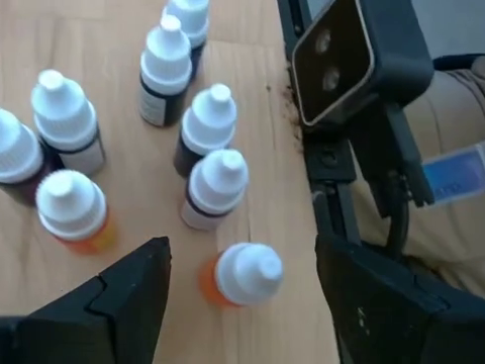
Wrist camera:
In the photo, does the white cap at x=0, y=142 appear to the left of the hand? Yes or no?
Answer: yes
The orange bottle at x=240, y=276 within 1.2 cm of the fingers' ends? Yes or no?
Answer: no
